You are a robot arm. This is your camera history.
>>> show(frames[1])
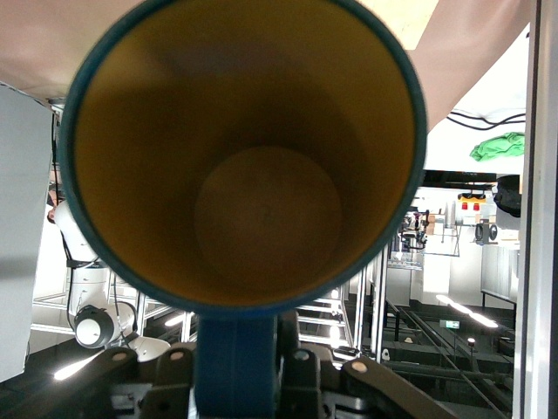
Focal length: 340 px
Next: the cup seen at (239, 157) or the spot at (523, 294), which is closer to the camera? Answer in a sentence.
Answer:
Looking at the cup seen at (239, 157) and the spot at (523, 294), the camera sits closer to the cup seen at (239, 157).
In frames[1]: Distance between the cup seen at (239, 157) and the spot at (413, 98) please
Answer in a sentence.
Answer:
Taking depth into account, the cup seen at (239, 157) and the spot at (413, 98) are 9.1 centimeters apart.
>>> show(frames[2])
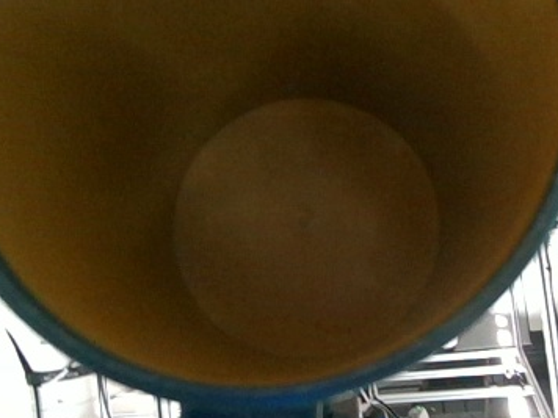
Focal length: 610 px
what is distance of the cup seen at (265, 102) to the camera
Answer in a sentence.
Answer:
The cup seen at (265, 102) is at a depth of 15.6 centimeters.
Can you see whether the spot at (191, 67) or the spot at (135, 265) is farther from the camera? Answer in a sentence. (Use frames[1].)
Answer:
Ranking the spot at (191, 67) and the spot at (135, 265) by depth, the farther comes out as the spot at (191, 67).
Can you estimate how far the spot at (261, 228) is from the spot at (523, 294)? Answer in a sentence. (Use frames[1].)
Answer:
A straight line from the spot at (523, 294) to the spot at (261, 228) would be 39.1 centimeters long.
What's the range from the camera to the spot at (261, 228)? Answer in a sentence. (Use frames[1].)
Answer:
The spot at (261, 228) sits 14.8 centimeters from the camera.
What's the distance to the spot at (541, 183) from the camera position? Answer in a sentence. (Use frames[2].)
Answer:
By my estimate, the spot at (541, 183) is 8.0 centimeters from the camera.
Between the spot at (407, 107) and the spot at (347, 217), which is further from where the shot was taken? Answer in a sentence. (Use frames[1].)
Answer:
Of the pair the spot at (347, 217) and the spot at (407, 107), the one farther out is the spot at (347, 217).
